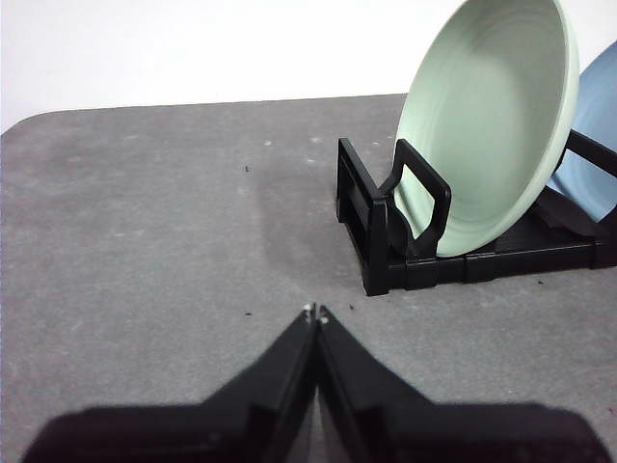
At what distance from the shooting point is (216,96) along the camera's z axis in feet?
2.384

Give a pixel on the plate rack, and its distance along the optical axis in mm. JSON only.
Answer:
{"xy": [386, 241], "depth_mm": 302}

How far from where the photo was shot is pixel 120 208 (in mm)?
426

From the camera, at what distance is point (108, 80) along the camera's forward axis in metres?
0.690

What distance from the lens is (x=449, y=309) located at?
0.308 metres

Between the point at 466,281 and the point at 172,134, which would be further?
the point at 172,134

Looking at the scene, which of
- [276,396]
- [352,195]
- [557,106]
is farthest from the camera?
[352,195]

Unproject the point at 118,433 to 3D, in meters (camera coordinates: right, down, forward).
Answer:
(-0.024, 0.024, 0.053)

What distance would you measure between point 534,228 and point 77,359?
36.7 centimetres

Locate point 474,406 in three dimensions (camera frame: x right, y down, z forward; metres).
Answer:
(0.021, 0.023, 0.057)

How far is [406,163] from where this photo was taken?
0.367m

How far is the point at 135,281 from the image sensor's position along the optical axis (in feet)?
1.094

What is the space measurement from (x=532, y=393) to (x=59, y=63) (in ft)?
2.456

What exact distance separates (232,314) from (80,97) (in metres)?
0.571

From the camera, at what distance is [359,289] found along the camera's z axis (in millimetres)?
326

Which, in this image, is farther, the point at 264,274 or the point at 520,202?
the point at 264,274

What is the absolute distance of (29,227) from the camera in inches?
15.70

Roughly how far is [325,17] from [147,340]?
0.587 metres
